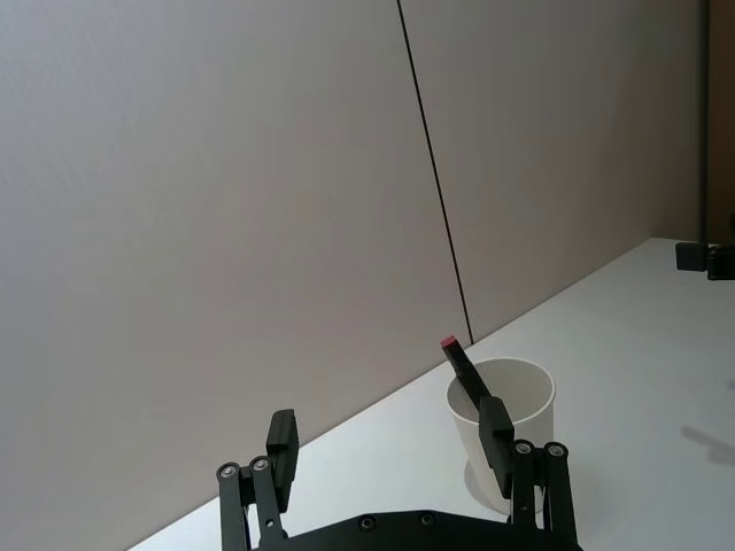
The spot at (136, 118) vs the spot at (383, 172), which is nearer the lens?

spot at (136, 118)

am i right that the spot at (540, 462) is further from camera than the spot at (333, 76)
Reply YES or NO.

NO

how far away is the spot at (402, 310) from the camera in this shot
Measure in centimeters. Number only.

57.0

